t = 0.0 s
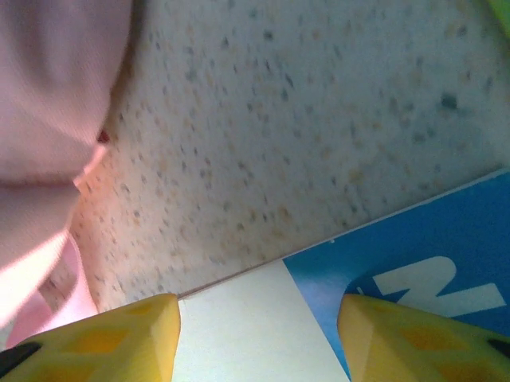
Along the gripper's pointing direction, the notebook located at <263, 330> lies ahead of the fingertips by 0.8 centimeters.
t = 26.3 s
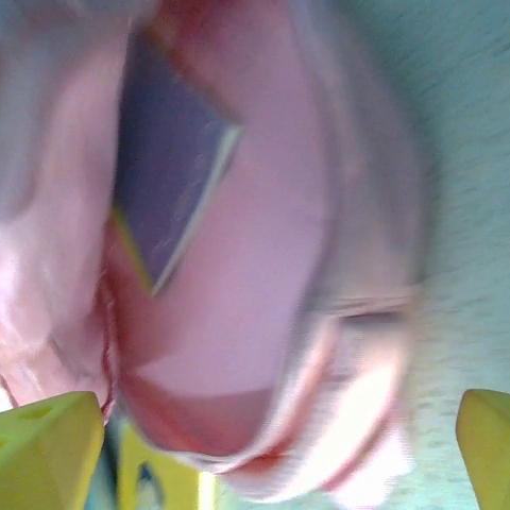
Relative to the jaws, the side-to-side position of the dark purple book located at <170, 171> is 5.7 centimeters left.
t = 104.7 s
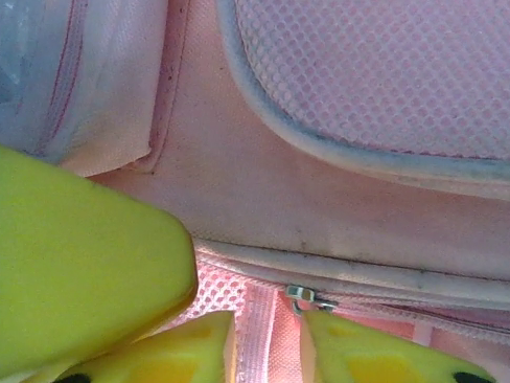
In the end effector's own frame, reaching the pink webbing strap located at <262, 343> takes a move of 0.1 centimeters left, 2.2 centimeters down and 1.6 centimeters forward.
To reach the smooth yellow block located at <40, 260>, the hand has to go left.
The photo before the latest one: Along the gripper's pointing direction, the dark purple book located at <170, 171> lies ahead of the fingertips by 15.4 centimeters.
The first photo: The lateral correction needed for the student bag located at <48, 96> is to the left.
